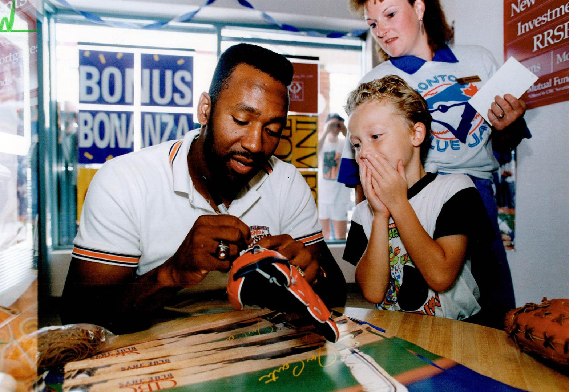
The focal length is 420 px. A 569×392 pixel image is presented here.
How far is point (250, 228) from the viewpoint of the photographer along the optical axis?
117 centimetres

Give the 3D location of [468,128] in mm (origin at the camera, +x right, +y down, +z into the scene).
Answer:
(559, -204, 1274)

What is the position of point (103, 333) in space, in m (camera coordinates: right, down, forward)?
(-0.36, 0.27, 0.83)

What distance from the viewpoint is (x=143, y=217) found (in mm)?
1108

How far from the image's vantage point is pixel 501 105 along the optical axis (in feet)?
4.15

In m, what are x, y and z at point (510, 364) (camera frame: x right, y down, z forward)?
(0.40, 0.30, 0.75)

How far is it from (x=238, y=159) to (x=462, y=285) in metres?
0.71

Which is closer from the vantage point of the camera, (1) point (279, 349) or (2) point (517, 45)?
(1) point (279, 349)

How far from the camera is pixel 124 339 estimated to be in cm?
86

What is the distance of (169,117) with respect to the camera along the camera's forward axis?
115 centimetres

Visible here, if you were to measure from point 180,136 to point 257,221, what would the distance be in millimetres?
322

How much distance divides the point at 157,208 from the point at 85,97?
1.13ft

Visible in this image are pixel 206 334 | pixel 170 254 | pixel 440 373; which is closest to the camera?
pixel 440 373

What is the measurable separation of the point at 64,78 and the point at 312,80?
67 centimetres

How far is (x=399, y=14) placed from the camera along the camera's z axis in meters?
1.26

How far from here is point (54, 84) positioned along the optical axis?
1.08m

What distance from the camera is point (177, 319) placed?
0.99 m

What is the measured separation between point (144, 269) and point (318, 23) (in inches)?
33.2

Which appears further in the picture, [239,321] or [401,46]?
[401,46]

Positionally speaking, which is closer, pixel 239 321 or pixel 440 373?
pixel 440 373

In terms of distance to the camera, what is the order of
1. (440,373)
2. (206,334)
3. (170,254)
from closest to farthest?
(440,373)
(206,334)
(170,254)

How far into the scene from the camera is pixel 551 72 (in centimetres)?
120

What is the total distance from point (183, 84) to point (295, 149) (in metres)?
0.36
